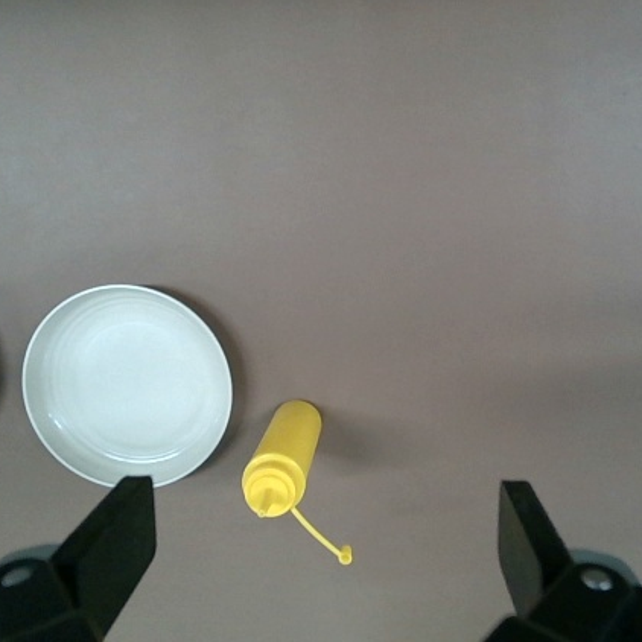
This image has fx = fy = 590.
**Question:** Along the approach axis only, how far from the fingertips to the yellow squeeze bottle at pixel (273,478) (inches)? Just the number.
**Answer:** 10

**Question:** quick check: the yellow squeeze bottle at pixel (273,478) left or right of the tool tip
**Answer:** left

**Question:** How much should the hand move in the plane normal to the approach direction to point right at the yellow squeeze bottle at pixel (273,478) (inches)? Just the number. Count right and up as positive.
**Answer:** -2, -5

